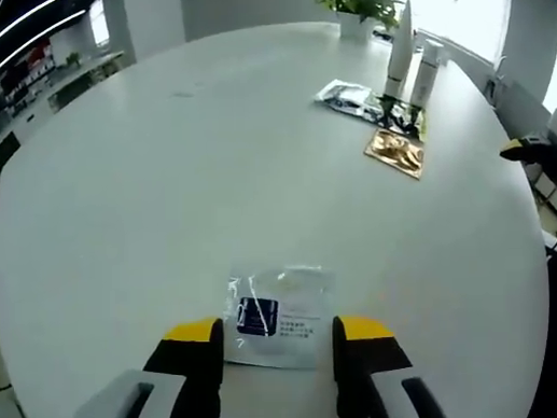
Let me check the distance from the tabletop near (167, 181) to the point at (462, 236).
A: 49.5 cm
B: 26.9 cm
B
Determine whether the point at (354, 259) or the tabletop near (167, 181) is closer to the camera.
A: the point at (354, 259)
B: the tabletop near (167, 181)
A
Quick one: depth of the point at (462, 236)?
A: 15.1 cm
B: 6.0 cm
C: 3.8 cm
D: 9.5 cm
A
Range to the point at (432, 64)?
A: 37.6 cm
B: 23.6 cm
B
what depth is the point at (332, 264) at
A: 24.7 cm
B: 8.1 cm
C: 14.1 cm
C
